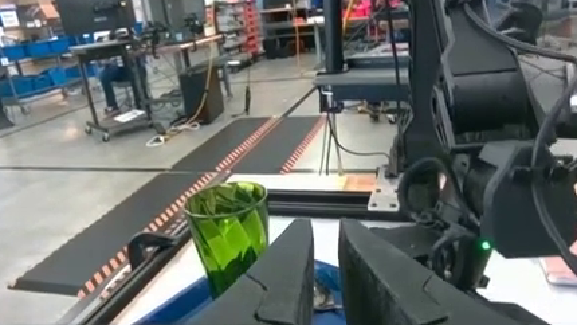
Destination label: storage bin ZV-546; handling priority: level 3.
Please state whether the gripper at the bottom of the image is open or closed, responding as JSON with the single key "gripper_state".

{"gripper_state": "open"}

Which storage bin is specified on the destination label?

The destination label specifies storage bin ZV-546.

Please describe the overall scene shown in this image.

The image shows a robotic workstation in a workshop, with dark gripper fingers in the foreground and a black robotic arm on the right. A green translucent cup stands near a blue object on a light work surface. In the background, there are dark floor mats with striped edges, a cart, and shelving with blue bins.

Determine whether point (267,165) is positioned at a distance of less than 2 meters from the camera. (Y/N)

N

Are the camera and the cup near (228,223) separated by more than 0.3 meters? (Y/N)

Y

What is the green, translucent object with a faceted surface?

It is a green translucent cup.

